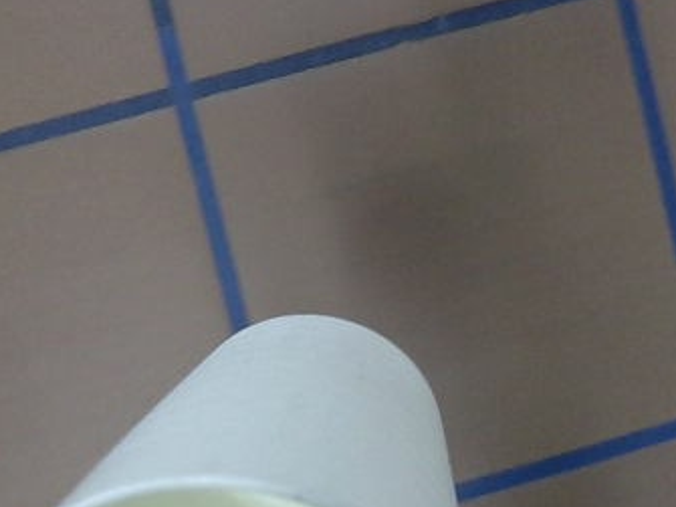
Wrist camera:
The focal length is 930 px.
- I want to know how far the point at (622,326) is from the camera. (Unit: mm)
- 521 millimetres
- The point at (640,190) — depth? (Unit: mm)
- 530 millimetres
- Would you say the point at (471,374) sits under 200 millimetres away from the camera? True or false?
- false
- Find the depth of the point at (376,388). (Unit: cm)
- 17.2 centimetres
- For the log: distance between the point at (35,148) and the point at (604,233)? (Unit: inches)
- 12.5 inches
